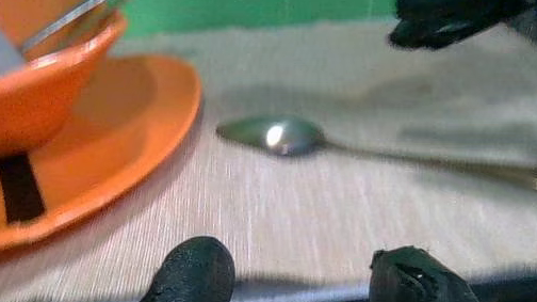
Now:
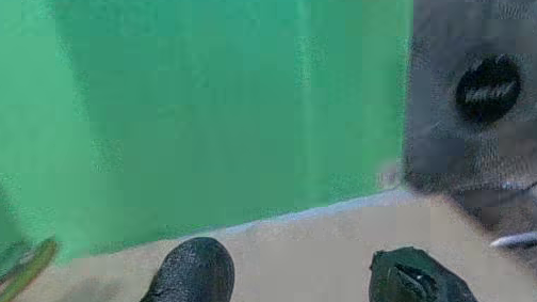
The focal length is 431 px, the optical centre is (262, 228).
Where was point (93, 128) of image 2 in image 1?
out of view
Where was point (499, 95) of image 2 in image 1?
out of view
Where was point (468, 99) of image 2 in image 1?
out of view
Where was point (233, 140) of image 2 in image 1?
out of view
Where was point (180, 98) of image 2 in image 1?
out of view
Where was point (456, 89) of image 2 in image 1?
out of view
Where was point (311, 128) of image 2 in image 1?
out of view
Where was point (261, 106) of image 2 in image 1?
out of view
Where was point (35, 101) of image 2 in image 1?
out of view
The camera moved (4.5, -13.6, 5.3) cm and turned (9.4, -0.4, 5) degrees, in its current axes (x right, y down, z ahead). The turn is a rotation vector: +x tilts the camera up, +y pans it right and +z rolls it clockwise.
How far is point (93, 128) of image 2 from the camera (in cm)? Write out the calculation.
In image 1: out of view, so can't triangulate
Depth ≈ 32.4 cm
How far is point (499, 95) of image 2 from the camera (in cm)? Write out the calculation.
In image 1: out of view, so can't triangulate
Depth ≈ 64.1 cm
